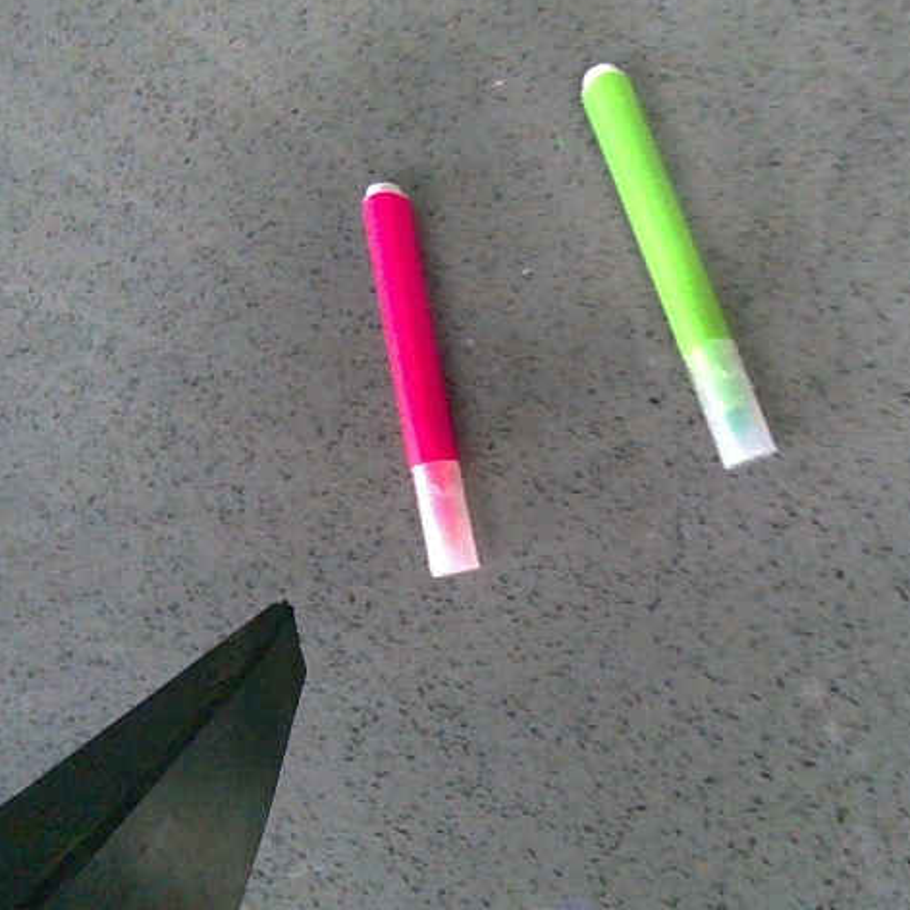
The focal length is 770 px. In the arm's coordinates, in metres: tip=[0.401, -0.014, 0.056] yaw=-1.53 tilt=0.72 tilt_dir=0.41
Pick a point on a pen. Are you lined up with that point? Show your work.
Pen: at (428, 436)
Where the gripper would land, going straight down: (700, 596)
Error right in the picture ~ -0.080 m
Error up in the picture ~ 0.047 m
Picture right, in the arm's axes = (cos(yaw), sin(yaw)) = (cos(-1.53), sin(-1.53)) = (0.041, -0.999)
Picture up, in the arm's axes = (-sin(yaw), cos(yaw)) = (0.999, 0.041)
Move = error right * picture right + error up * picture up = -0.080 * (0.041, -0.999) + 0.047 * (0.999, 0.041) = (0.044, 0.082) m
Target = tip + move = (0.401, -0.014) + (0.044, 0.082) = (0.445, 0.068) m
Length of the move = sqrt(0.044**2 + 0.082**2) = 0.093 m
Lined up (within 0.02 m)? 0.093 >= 0.02, so no
